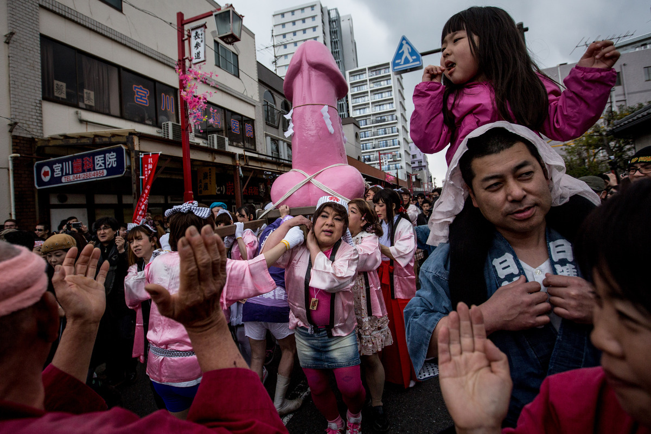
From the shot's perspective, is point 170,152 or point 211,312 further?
point 170,152

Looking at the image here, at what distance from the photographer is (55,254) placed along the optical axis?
3.15m

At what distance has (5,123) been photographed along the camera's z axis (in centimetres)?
671

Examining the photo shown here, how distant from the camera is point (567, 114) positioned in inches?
52.0

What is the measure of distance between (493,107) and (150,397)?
14.2 ft

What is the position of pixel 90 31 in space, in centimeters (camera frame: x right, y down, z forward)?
(-627, -497, 845)

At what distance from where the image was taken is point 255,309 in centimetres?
319

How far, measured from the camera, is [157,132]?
400 inches

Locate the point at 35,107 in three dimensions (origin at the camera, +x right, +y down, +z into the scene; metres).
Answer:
(-6.55, -2.48, 7.14)

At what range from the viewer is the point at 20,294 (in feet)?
2.35

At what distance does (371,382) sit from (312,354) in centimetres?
78

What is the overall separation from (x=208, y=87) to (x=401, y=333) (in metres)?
12.5

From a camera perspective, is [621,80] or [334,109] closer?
[334,109]

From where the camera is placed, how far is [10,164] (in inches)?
264

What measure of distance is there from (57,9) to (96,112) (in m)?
2.40

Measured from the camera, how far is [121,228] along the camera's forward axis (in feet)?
18.8

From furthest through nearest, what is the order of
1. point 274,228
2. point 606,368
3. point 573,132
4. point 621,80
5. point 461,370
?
point 621,80
point 274,228
point 573,132
point 461,370
point 606,368

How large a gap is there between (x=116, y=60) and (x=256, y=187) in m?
6.77

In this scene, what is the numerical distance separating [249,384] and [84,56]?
1063cm

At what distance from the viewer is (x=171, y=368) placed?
217cm

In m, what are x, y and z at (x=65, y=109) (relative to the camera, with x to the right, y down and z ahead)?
(-6.37, -2.64, 7.75)

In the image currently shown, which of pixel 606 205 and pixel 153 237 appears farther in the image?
pixel 153 237

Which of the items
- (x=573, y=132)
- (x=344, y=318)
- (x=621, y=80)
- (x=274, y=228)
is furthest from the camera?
(x=621, y=80)
